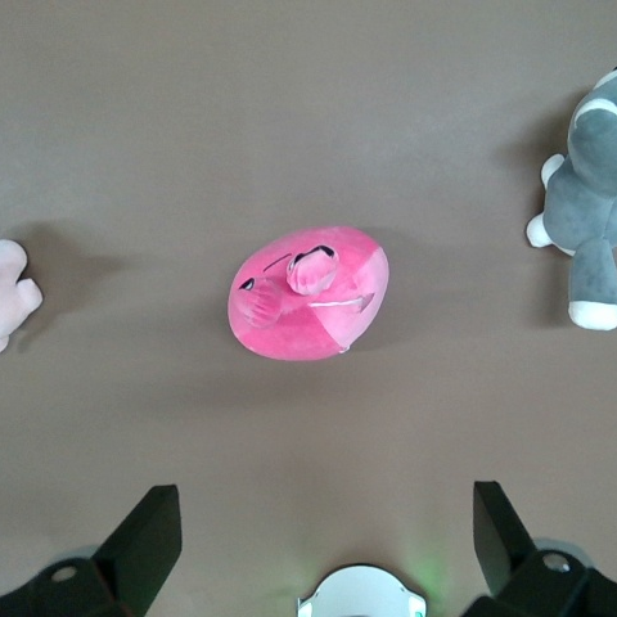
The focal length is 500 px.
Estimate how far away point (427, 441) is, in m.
0.681
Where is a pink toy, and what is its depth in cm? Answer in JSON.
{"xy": [307, 295], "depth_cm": 46.2}
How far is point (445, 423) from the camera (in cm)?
67.5
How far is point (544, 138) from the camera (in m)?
0.599
